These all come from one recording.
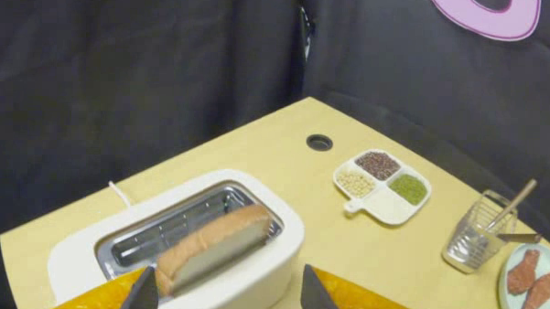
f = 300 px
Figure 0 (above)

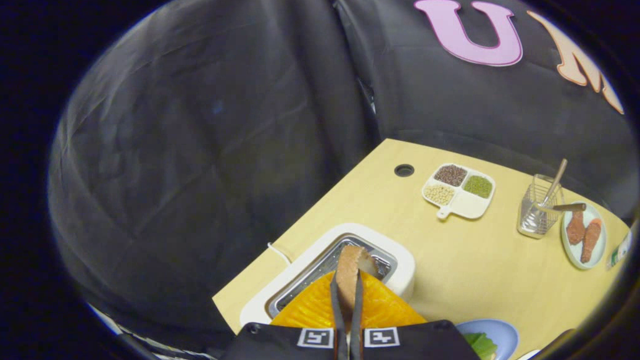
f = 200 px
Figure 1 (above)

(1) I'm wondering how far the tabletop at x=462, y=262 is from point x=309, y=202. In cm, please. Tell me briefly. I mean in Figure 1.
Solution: roughly 49.4 cm
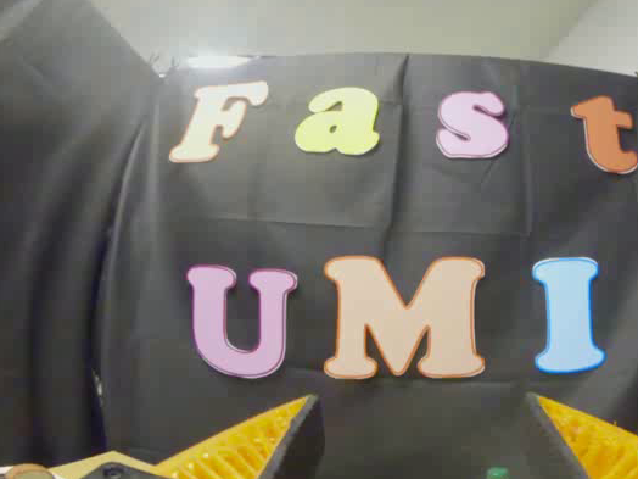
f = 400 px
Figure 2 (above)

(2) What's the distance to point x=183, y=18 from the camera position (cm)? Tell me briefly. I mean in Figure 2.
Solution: Depth: 214.5 cm.
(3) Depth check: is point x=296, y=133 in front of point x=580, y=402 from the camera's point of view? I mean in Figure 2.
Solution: nope
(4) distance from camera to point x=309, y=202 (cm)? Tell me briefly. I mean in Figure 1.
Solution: I'd say 65.9 cm.
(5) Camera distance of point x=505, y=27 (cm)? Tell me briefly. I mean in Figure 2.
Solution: 197.9 cm from the camera.
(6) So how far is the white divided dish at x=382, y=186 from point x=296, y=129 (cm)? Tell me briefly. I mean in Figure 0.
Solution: Around 23.4 cm.
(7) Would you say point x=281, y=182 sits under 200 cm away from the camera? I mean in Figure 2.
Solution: yep
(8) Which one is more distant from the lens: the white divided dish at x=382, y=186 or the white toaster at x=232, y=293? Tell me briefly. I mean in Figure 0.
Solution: The white divided dish is more distant.
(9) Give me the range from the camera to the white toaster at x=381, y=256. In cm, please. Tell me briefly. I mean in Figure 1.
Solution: I'd say 18.0 cm.
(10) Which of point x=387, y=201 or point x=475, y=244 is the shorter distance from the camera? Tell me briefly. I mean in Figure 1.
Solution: Point x=475, y=244 is closer.
